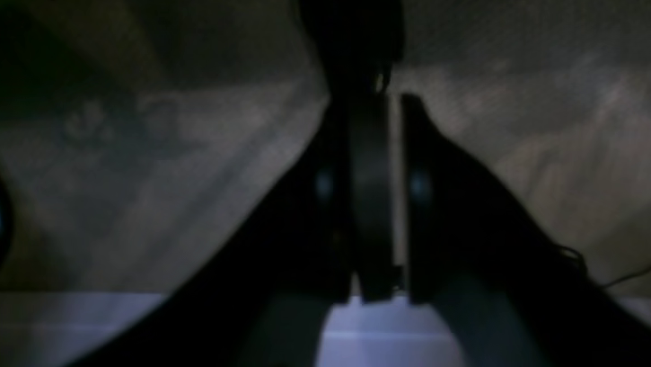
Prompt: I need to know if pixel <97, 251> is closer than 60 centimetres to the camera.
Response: no

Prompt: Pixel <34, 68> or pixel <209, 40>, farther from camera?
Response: pixel <34, 68>

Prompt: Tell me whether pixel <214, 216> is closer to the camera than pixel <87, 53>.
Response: no

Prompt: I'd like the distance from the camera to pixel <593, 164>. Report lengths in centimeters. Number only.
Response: 75.1

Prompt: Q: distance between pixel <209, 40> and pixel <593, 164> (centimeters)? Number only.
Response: 62.3

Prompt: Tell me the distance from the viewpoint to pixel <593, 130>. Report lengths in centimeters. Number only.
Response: 70.1

